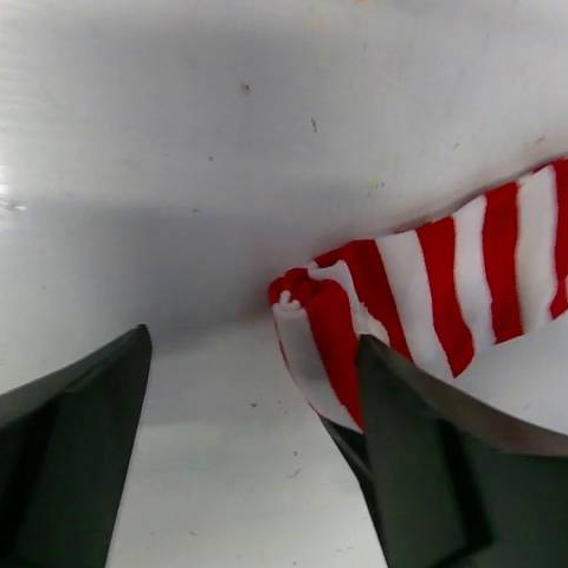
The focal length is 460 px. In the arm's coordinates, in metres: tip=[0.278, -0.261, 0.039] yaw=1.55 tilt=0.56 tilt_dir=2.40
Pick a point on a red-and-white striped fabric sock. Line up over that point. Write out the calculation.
Red-and-white striped fabric sock: pixel (555, 239)
Going straight down, the gripper lands at: (229, 304)
Error right in the image ≈ 0.139 m
Error up in the image ≈ 0.014 m
Image right, in the arm's axes = (cos(yaw), sin(yaw)) = (cos(1.55), sin(1.55)) = (0.021, 1.000)
Image up, in the arm's axes = (-sin(yaw), cos(yaw)) = (-1.000, 0.021)
Move = error right × image right + error up × image up = 0.139 × (0.021, 1.000) + 0.014 × (-1.000, 0.021) = (-0.011, 0.139) m
Goal = tip + move = (0.278, -0.261) + (-0.011, 0.139) = (0.267, -0.122) m
Length of the move = √((-0.011)² + 0.139²) = 0.139 m
Lined up to begin with (within 0.02 m)? 0.139 ≥ 0.02, so no
